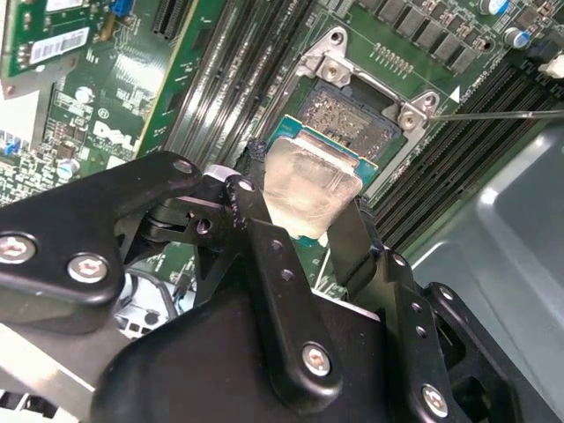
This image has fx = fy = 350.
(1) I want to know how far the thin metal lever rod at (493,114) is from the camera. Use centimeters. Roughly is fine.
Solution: 15
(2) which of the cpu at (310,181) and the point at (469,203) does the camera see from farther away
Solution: point at (469,203)
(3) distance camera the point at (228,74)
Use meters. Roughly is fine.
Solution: 0.16
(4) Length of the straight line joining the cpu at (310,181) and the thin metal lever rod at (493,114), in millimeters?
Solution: 83
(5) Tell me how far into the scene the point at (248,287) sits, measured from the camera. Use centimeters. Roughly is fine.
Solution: 8
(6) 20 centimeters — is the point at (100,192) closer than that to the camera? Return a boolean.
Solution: true
